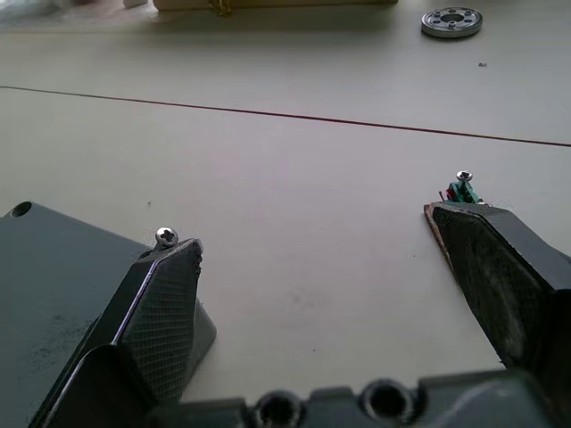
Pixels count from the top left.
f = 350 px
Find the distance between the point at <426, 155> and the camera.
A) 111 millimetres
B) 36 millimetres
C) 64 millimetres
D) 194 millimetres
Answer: D
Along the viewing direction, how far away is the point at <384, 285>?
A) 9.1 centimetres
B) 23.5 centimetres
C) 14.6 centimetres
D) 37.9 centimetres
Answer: C
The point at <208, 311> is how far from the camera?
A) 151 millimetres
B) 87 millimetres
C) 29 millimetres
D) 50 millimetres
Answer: A
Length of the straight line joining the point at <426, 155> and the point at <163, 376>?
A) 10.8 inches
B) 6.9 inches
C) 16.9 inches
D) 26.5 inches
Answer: B
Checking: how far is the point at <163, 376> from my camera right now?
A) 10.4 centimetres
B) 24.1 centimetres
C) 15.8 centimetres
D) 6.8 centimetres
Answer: D
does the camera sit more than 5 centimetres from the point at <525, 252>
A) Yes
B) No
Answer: A
